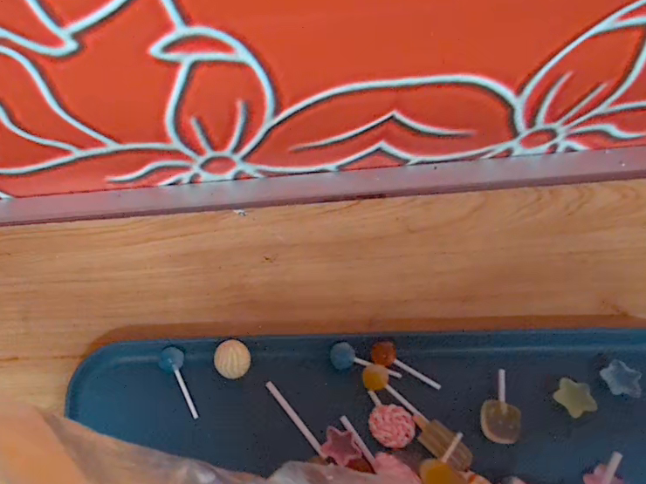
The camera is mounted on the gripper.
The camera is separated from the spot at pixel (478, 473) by 355 mm.
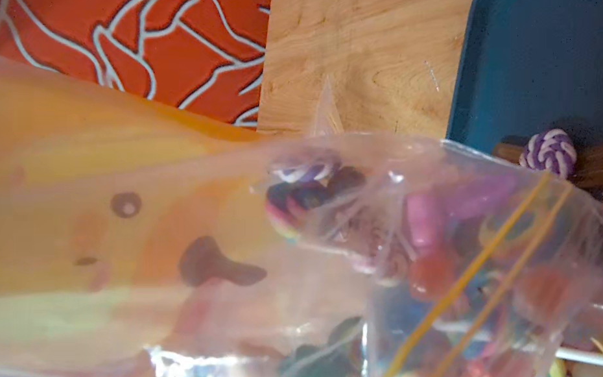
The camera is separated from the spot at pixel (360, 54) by 344 mm.
